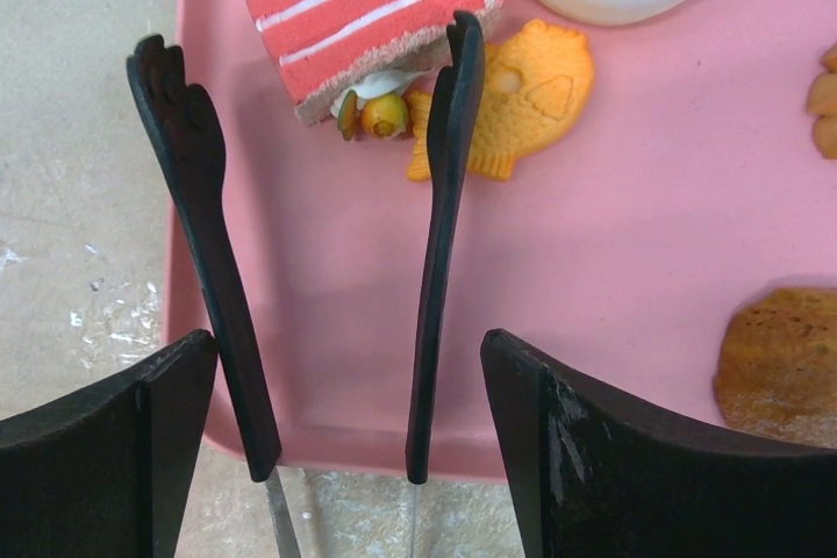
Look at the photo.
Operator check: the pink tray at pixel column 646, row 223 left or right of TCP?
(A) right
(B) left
A
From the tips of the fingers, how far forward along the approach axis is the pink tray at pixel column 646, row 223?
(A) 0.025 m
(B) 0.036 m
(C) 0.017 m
B
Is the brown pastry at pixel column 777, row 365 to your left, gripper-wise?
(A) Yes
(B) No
B
